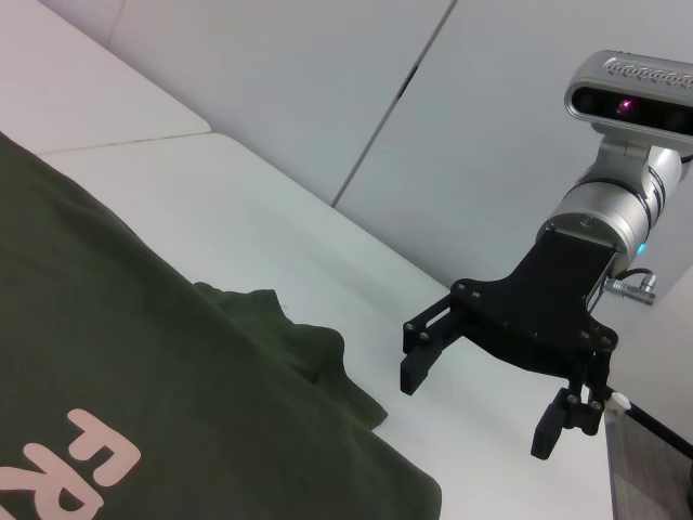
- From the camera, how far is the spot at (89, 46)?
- approximately 830 millimeters
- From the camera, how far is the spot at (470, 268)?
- approximately 781 millimeters
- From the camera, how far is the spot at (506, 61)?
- approximately 700 millimeters
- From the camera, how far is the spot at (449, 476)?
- approximately 486 millimeters
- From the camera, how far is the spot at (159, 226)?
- approximately 563 millimeters
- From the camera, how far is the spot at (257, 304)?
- approximately 527 millimeters
